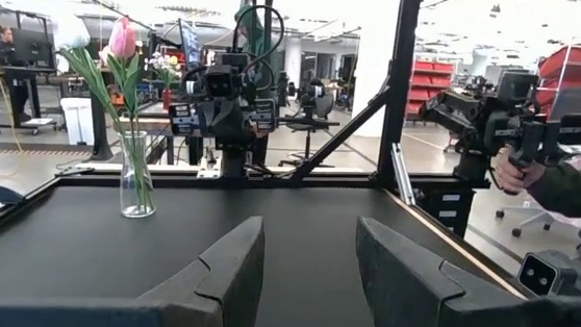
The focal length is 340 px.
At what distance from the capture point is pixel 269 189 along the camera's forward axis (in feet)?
2.530

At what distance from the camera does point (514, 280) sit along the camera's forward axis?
43.3 cm

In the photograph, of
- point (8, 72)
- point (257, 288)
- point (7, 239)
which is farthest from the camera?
point (8, 72)

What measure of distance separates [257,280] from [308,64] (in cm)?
450.3

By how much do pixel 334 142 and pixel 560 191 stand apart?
433 millimetres

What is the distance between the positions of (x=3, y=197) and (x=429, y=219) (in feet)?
2.532

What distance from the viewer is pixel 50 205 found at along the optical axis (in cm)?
61.2

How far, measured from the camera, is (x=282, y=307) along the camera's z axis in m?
0.378

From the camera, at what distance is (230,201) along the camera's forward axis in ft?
2.233

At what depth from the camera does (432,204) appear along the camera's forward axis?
2.826ft

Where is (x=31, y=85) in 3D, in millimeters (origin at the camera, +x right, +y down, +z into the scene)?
(-3407, -1022, 4366)

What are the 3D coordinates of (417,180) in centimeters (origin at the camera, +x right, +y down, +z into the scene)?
(31.9, 4.4, 85.7)

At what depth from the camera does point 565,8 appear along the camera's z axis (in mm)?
4152

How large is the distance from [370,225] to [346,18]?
461.7 cm

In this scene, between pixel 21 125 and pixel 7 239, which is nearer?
pixel 7 239

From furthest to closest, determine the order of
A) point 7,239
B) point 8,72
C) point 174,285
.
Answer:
point 8,72 > point 7,239 > point 174,285

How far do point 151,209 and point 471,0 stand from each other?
200.48 inches

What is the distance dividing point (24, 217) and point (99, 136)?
3.091 metres

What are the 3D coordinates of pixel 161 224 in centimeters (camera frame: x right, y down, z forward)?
(-21.8, 10.3, 56.3)

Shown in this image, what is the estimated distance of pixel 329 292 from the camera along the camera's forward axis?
412 millimetres

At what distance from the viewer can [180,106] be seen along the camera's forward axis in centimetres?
57.8

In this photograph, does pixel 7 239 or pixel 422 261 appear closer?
pixel 422 261
